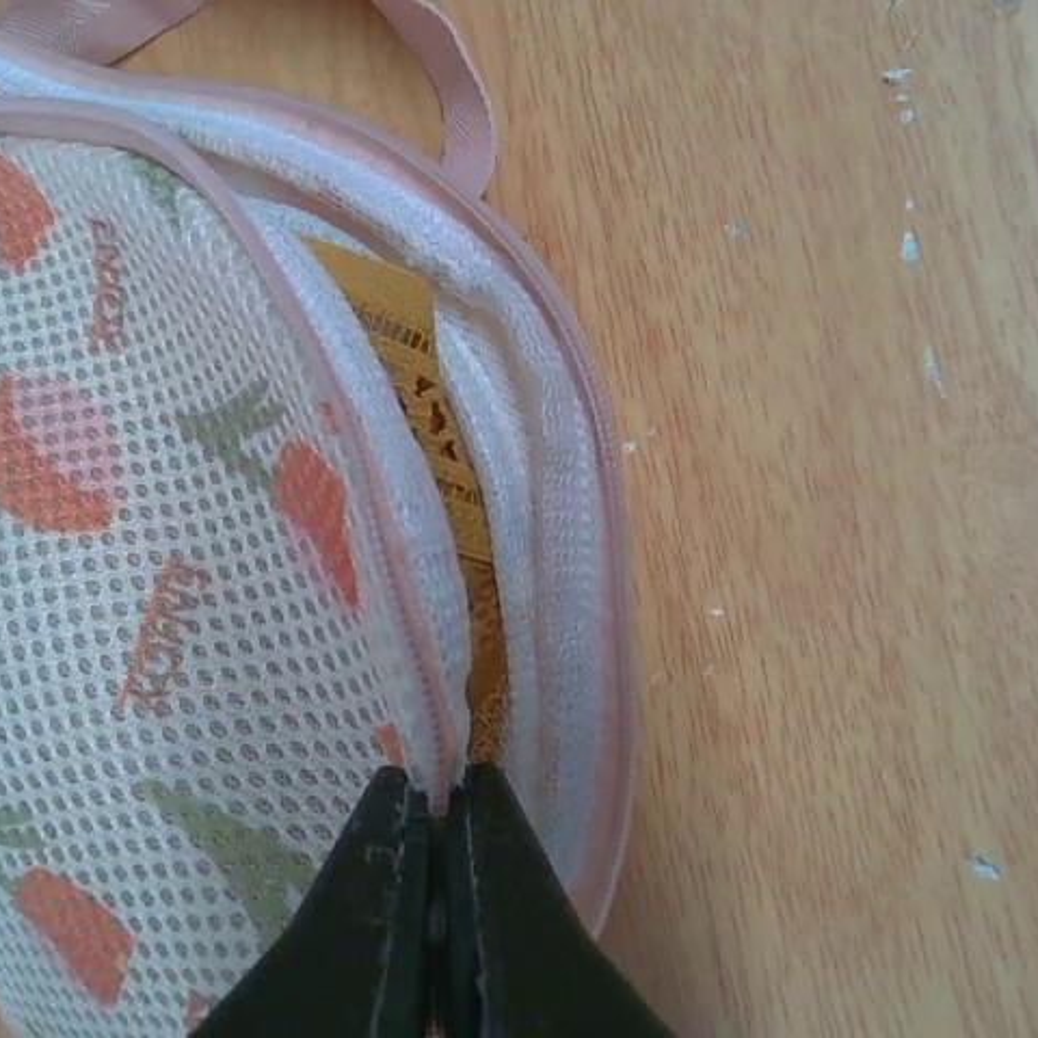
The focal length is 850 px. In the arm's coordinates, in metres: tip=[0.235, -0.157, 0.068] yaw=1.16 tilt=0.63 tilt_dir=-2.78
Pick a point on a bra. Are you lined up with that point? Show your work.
Bra: at (392, 347)
Going straight down, the gripper lands at: (570, 719)
Error right in the picture ≈ -0.023 m
Error up in the picture ≈ 0.059 m
Picture right, in the arm's axes = (cos(yaw), sin(yaw)) = (cos(1.16), sin(1.16)) = (0.399, 0.917)
Picture up, in the arm's axes = (-sin(yaw), cos(yaw)) = (-0.917, 0.399)
Move = error right · picture right + error up · picture up = -0.023 · (0.399, 0.917) + 0.059 · (-0.917, 0.399) = (-0.063, 0.002) m
Goal = tip + move = (0.235, -0.157) + (-0.063, 0.002) = (0.172, -0.155) m
Length of the move = √((-0.063)² + 0.002²) = 0.063 m
Lined up (within 0.02 m)? 0.063 ≥ 0.02, so no
